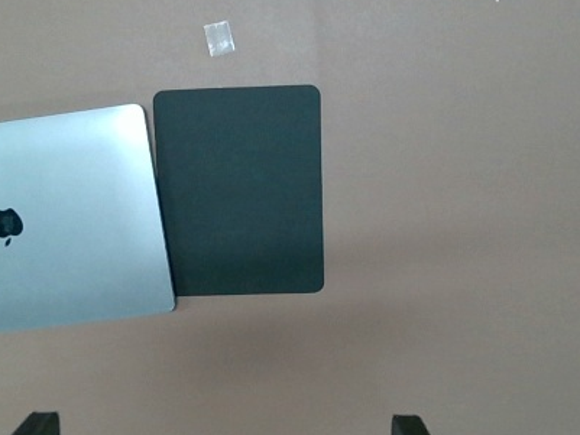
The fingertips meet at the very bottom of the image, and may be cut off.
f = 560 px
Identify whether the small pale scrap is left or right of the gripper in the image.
left
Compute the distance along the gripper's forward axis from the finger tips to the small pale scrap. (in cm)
38.9 cm
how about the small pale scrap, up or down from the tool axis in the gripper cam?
up
